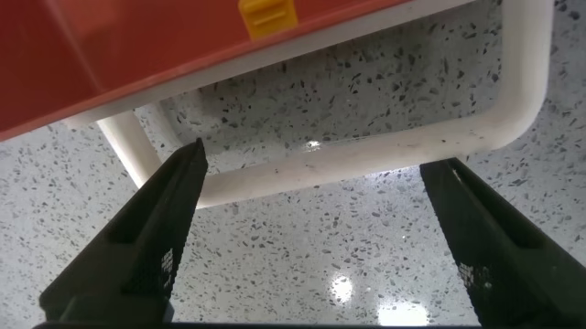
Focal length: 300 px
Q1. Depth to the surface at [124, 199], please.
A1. 0.178 m

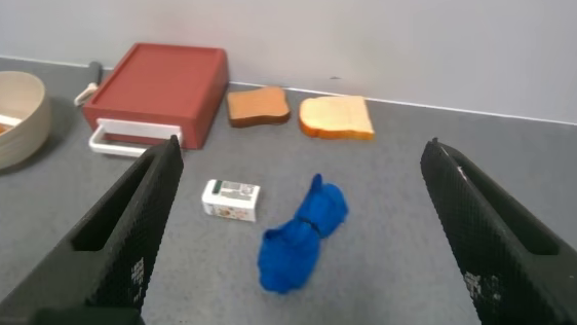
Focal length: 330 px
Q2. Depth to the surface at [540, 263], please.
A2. 0.072 m

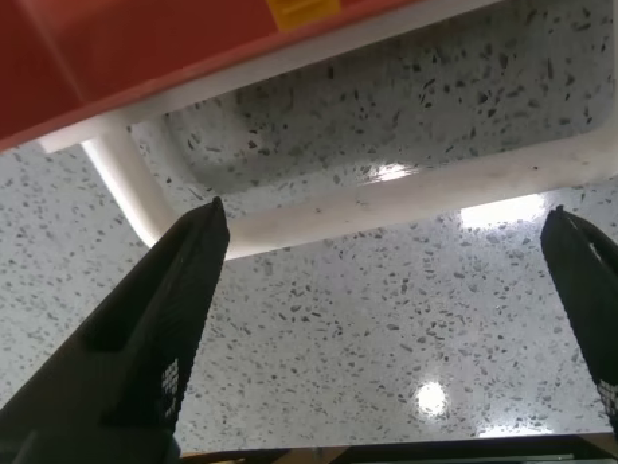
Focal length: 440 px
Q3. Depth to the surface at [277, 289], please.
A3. 0.192 m

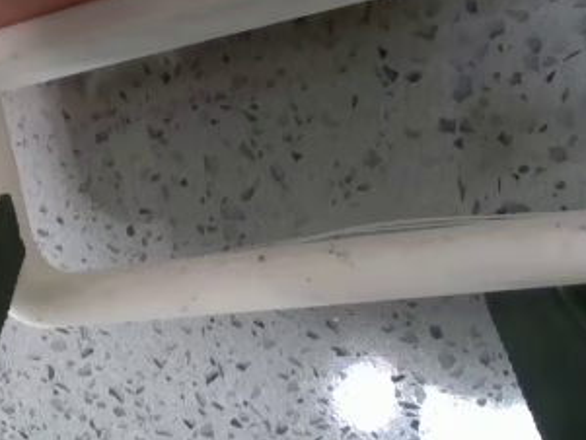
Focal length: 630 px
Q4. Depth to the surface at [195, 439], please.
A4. 0.163 m

